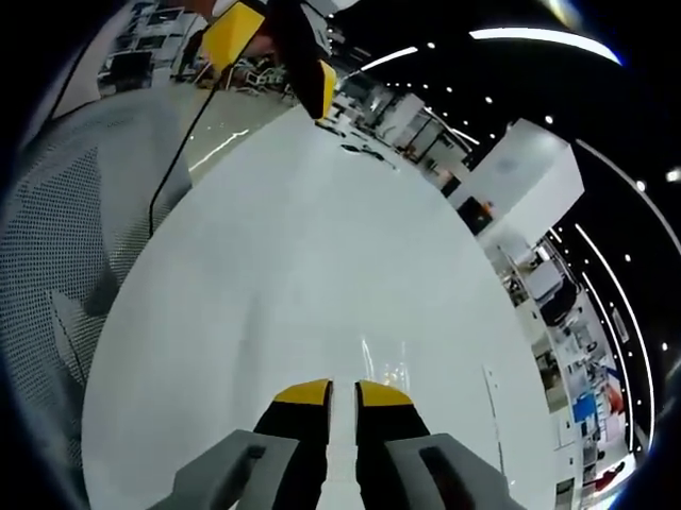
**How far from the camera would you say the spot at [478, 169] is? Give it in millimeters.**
2766 millimeters

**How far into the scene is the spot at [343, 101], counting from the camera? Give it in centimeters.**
433.2 centimeters

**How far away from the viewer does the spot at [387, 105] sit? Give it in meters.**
4.687 meters

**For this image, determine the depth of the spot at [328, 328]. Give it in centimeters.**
23.9 centimeters

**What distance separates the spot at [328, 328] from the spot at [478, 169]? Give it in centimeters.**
371.7 centimeters

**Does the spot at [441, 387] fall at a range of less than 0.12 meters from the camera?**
no

